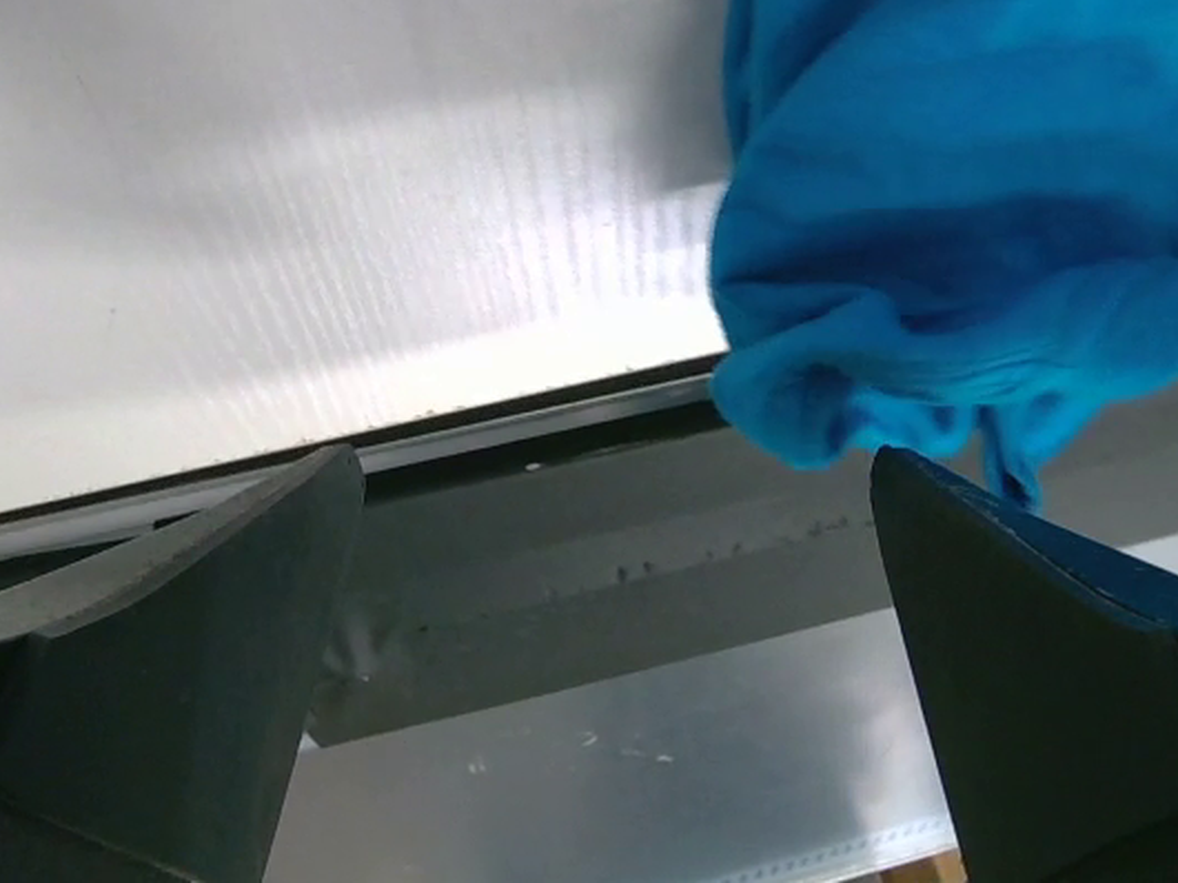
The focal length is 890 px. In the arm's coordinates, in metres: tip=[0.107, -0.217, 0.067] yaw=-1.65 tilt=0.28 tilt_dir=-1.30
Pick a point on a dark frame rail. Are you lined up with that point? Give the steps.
Dark frame rail: pixel (573, 560)
Spot straight below the gripper: (527, 258)
Error right in the image ≈ 0.006 m
Error up in the image ≈ -0.118 m
Image right, in the arm's axes = (cos(yaw), sin(yaw)) = (cos(-1.65), sin(-1.65)) = (-0.079, -0.997)
Image up, in the arm's axes = (-sin(yaw), cos(yaw)) = (0.997, -0.079)
Move = error right × image right + error up × image up = 0.006 × (-0.079, -0.997) + (-0.118) × (0.997, -0.079) = (-0.118, 0.003) m
Goal = tip + move = (0.107, -0.217) + (-0.118, 0.003) = (-0.011, -0.214) m
Distance to move = √((-0.118)² + 0.003²) = 0.118 m
Lined up (within 0.02 m)? 0.118 ≥ 0.02, so no
